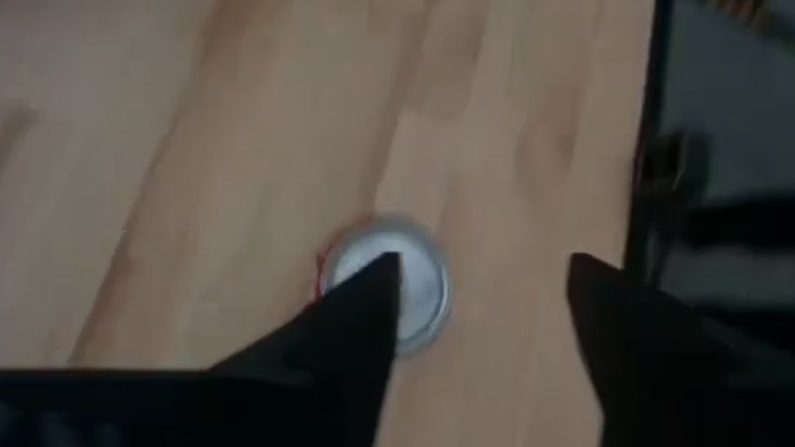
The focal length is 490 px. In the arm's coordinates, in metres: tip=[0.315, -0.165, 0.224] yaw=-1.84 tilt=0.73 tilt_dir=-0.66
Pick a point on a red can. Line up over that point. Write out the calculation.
Red can: pixel (420, 285)
Where the gripper would land: (345, 325)
Offset right in the picture ≈ 0.014 m
Offset up in the picture ≈ 0.011 m
Picture right, in the arm's axes = (cos(yaw), sin(yaw)) = (cos(-1.84), sin(-1.84)) = (-0.266, -0.964)
Picture up, in the arm's axes = (-sin(yaw), cos(yaw)) = (0.964, -0.266)
Move = offset right × picture right + offset up × picture up = 0.014 × (-0.266, -0.964) + 0.011 × (0.964, -0.266) = (0.007, -0.016) m
Goal = tip + move = (0.315, -0.165) + (0.007, -0.016) = (0.322, -0.181) m
Length of the move = √(0.007² + (-0.016)²) = 0.017 m
Lined up to begin with (within 0.02 m)? 0.017 < 0.02, so yes
